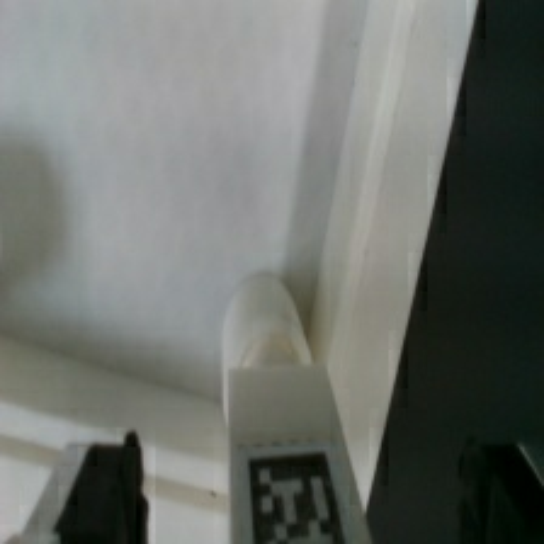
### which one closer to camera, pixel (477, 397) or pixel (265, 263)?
Pixel (265, 263)

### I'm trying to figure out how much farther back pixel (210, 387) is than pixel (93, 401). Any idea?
2.3 cm

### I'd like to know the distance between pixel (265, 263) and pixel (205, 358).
3.4 cm

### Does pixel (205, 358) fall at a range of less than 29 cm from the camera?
Yes

